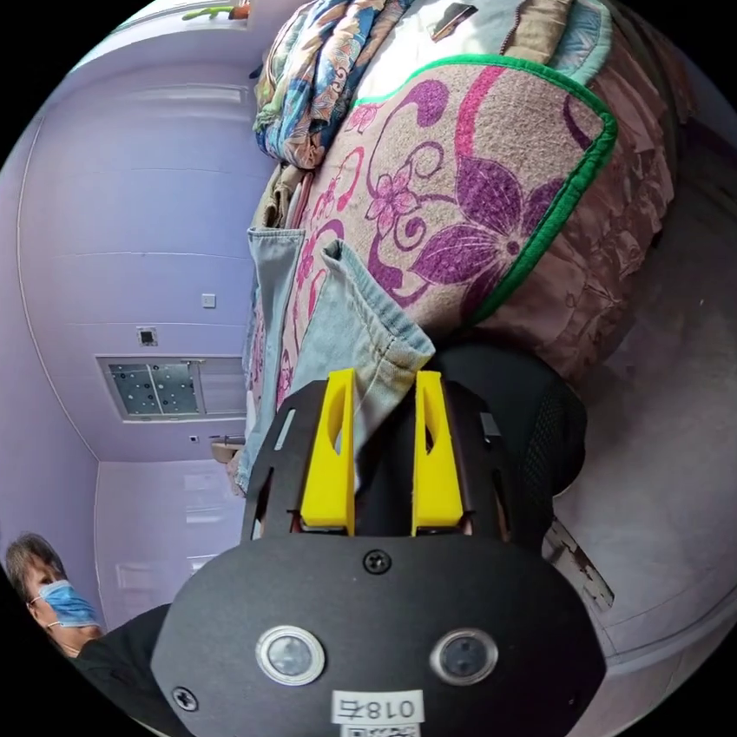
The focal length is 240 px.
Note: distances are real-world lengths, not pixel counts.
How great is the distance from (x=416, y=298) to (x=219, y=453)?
10.951ft

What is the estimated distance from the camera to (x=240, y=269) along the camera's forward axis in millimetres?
1584

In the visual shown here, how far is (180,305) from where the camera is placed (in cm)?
154.5

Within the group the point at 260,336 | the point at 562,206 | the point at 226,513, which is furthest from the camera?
the point at 226,513

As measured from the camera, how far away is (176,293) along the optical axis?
4.832ft

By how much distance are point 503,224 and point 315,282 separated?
0.32 m

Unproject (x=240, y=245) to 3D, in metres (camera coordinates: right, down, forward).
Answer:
(-0.903, -0.861, 1.467)

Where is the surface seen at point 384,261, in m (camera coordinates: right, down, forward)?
(0.014, -0.106, 0.229)

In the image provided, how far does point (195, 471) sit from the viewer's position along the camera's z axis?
2.57 meters

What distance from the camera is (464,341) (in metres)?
0.20

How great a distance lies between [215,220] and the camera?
4.195 feet

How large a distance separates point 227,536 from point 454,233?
3348 millimetres

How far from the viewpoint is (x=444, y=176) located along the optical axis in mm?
164

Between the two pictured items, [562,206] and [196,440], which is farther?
[196,440]

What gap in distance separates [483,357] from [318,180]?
56.7 centimetres

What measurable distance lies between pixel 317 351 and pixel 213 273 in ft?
5.62

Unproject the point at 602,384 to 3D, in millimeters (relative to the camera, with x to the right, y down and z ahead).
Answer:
(601, 38, 444)

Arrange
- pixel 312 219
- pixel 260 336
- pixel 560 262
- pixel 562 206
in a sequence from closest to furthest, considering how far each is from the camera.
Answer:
1. pixel 562 206
2. pixel 560 262
3. pixel 312 219
4. pixel 260 336

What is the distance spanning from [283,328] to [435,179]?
552 mm

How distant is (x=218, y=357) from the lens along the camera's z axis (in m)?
2.00

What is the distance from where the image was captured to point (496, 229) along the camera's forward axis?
0.15 meters

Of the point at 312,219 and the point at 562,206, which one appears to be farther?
the point at 312,219

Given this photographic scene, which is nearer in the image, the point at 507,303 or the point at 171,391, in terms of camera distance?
the point at 507,303
